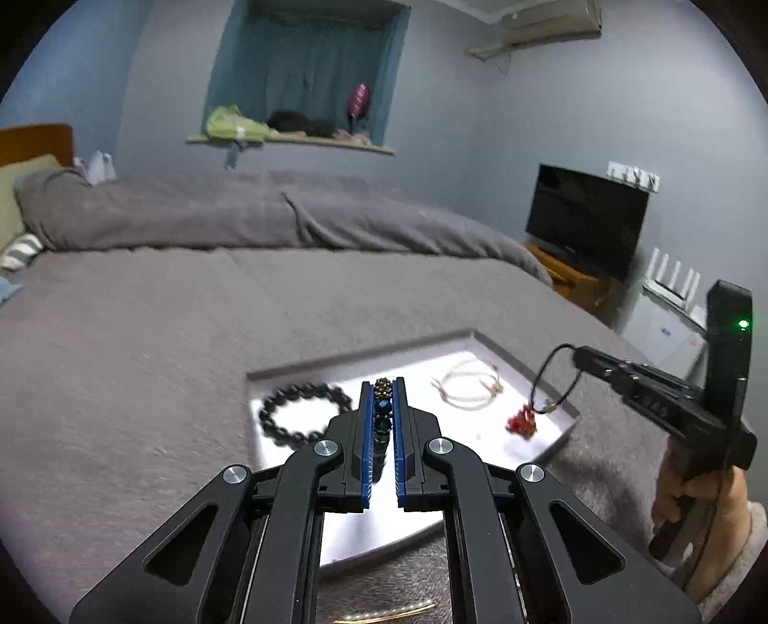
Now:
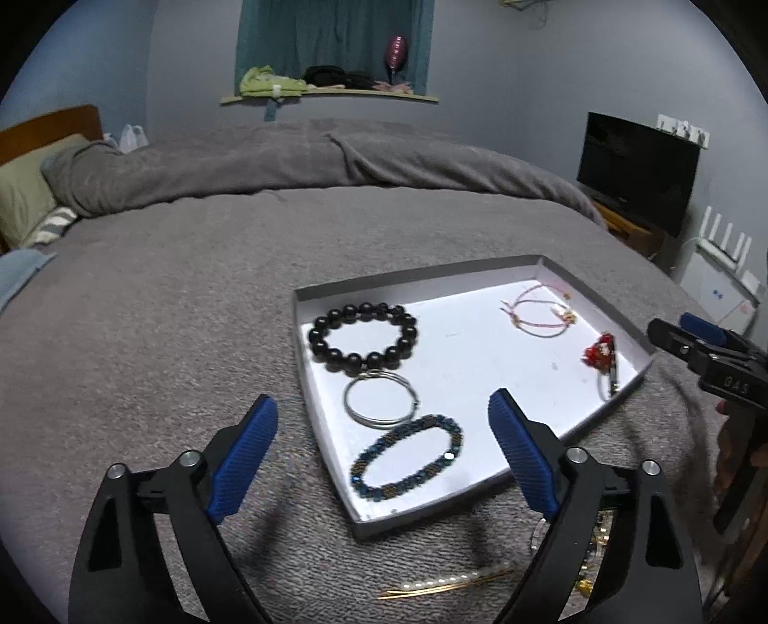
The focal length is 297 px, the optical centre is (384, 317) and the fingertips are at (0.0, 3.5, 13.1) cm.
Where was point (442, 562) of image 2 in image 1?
[376, 600]
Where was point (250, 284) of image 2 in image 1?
[206, 356]
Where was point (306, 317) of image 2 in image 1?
[256, 394]
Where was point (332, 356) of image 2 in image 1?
[279, 434]
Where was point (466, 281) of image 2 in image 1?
[399, 359]
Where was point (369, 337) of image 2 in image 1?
[311, 415]
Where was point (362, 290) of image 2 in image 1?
[305, 371]
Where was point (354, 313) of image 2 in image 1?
[297, 392]
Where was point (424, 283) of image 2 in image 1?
[362, 361]
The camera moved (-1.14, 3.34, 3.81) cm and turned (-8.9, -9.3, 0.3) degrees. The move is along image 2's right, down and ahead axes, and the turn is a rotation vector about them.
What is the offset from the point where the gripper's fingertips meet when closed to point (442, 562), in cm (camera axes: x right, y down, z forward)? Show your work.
Match in image 1: (376, 600)
Lens distortion: too large to triangulate
Depth ≈ 10.8 cm
Right of the camera ≈ 2.9 cm
Down from the camera ≈ 12.3 cm
Offset = (right, down, depth) − fingertips = (2.9, 12.3, 10.8) − (0.0, 3.5, 13.1) = (2.9, 8.8, -2.3) cm
Would the fingertips close on that exact spot? no
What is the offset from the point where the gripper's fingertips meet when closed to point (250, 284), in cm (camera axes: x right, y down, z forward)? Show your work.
Match in image 1: (206, 356)
Lens distortion: too large to triangulate
Depth ≈ 30.6 cm
Right of the camera ≈ -14.9 cm
Down from the camera ≈ -3.7 cm
Offset = (right, down, depth) − fingertips = (-14.9, -3.7, 30.6) − (0.0, 3.5, 13.1) = (-14.9, -7.2, 17.5) cm
Would the fingertips close on that exact spot? no
